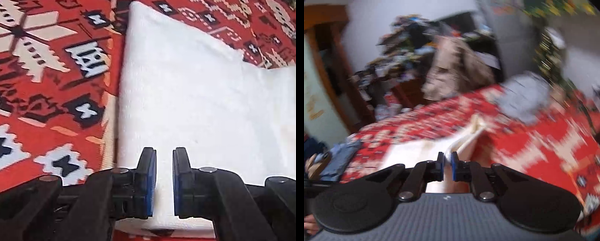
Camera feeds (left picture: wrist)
> Would you say the bed at pixel [3, 2] lies more than 40 centimetres from where the camera is?
No.
> Give the depth of the point at [149, 25] relative to the camera. Use cm. Tell me briefly.
Its depth is about 28.3 centimetres.
> depth of the point at [199, 39]
Use cm. Tell me briefly.
It's roughly 30.7 centimetres from the lens.
